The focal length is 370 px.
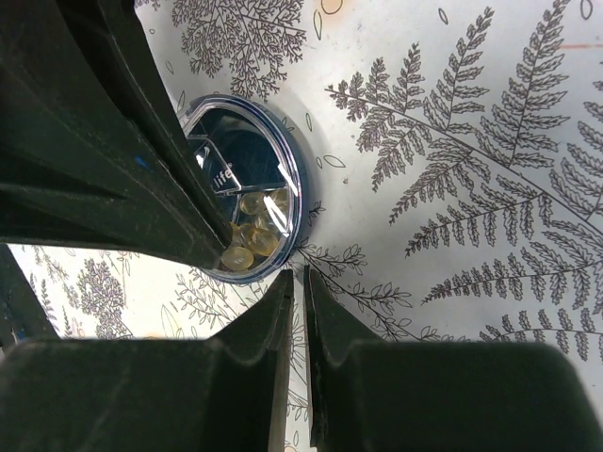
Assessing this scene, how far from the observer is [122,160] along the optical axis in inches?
3.64

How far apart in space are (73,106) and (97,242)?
5.4 centimetres

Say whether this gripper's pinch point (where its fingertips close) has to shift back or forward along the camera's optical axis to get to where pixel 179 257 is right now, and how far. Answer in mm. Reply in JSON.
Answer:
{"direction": "back", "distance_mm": 24}

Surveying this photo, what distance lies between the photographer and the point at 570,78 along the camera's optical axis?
0.316 ft

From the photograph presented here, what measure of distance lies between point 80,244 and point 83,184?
0.026 metres

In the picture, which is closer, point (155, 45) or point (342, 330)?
point (342, 330)

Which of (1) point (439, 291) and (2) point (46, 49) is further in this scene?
(1) point (439, 291)

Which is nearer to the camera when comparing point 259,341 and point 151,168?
point 259,341

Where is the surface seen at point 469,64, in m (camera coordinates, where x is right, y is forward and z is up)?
(0.049, 0.108, 0.049)

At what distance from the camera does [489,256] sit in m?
0.116

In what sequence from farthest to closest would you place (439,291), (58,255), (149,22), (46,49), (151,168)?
(58,255), (149,22), (439,291), (151,168), (46,49)

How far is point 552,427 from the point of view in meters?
0.030

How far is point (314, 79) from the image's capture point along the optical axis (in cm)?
13.4

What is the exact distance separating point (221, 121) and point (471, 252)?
0.335 ft

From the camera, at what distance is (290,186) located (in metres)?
0.134

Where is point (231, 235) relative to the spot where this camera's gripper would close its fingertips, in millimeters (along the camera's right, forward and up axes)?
(-25, -9, 17)

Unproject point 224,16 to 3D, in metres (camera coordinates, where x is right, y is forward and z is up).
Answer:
(-0.031, 0.149, 0.087)

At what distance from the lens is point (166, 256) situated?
0.415ft

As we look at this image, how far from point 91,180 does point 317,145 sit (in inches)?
3.01

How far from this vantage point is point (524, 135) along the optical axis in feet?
0.342

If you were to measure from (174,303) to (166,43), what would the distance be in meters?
0.132

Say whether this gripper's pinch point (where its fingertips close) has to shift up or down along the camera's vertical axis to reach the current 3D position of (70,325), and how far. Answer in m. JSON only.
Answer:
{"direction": "down", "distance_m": 0.054}

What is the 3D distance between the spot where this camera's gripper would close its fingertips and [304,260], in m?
0.008

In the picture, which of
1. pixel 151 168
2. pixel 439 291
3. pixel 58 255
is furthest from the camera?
pixel 58 255

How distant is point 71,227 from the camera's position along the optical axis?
0.385ft

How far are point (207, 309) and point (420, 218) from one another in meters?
0.121

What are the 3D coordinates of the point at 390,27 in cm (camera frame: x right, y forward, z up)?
(2.8, 11.7, 6.4)
